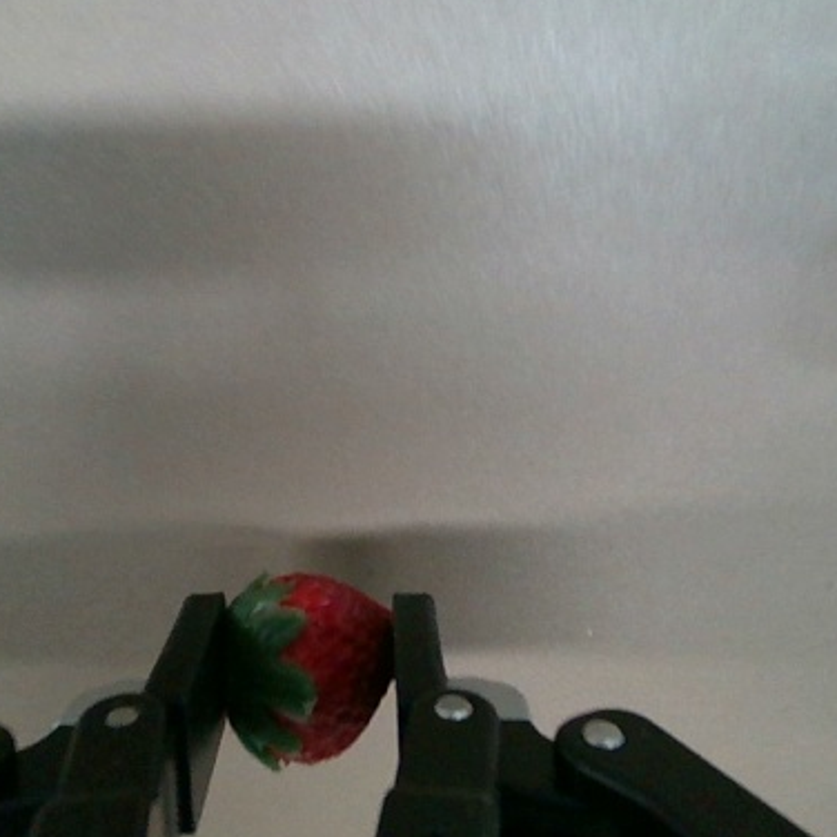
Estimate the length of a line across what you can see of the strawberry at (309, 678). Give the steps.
Actual size ≈ 3.2 cm
Edge pixels: (309, 573), (309, 764)
Apparent size = 764 - 573 = 191 px
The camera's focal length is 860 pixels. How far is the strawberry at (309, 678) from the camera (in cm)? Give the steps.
Depth = focal length × actual size / apparent size = 860 × 3.2 / 191 = 14.4 cm
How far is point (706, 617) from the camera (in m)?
0.18
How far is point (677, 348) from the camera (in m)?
0.17
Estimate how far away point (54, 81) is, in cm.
15.5
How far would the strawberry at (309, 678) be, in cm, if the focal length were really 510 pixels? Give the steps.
Depth = focal length × actual size / apparent size = 510 × 3.2 / 191 = 8.5 cm
